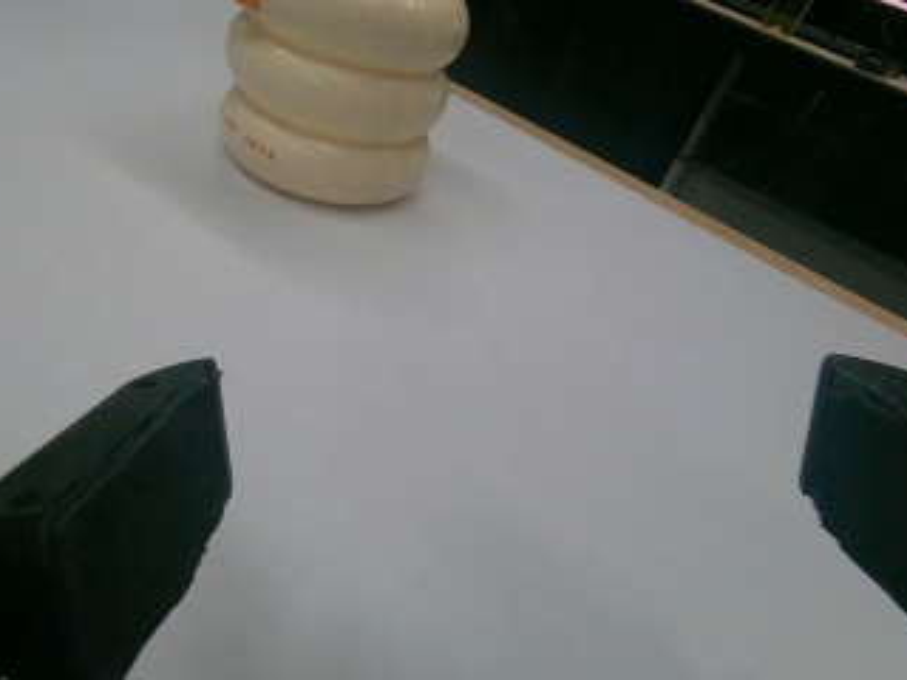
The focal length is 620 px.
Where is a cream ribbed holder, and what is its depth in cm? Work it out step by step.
Location: (335, 103)
Endpoints: (225, 102), (443, 102)
Size in pixels = 443 - 225 = 218 px
Actual size ~ 9.9 cm
Distance = focal length * actual size / size in pixels = 620 * 9.9 / 218 = 28.2 cm
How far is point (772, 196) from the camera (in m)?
1.648
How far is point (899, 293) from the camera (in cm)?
152.4
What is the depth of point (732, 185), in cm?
165.4
